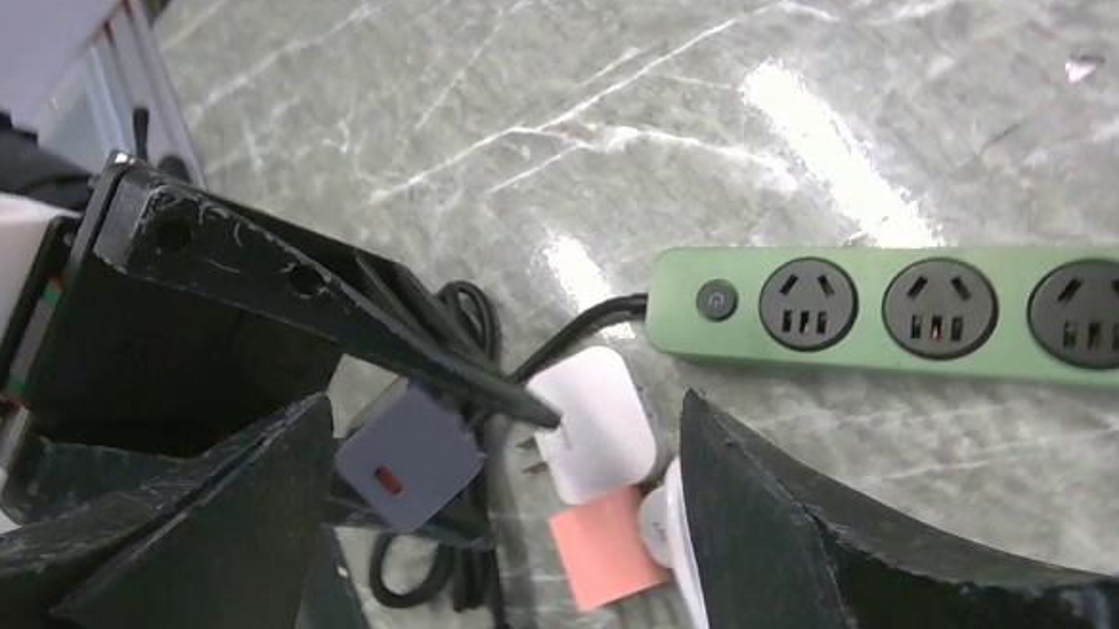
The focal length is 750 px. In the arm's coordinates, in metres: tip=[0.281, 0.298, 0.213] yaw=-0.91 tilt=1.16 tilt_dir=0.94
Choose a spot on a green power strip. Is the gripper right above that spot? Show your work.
Green power strip: pixel (966, 312)
Spot straight below the gripper: (772, 445)
Error right in the image ~ 0.077 m
Error up in the image ~ 0.042 m
Image right, in the arm's axes = (cos(yaw), sin(yaw)) = (cos(-0.91), sin(-0.91)) = (0.614, -0.790)
Image up, in the arm's axes = (-sin(yaw), cos(yaw)) = (0.790, 0.614)
Move = error right * image right + error up * image up = 0.077 * (0.614, -0.790) + 0.042 * (0.790, 0.614) = (0.080, -0.035) m
Target = tip + move = (0.281, 0.298) + (0.080, -0.035) = (0.361, 0.263) m
Length of the move = sqrt(0.080**2 + (-0.035)**2) = 0.087 m
Lined up (within 0.02 m)? 0.087 >= 0.02, so no
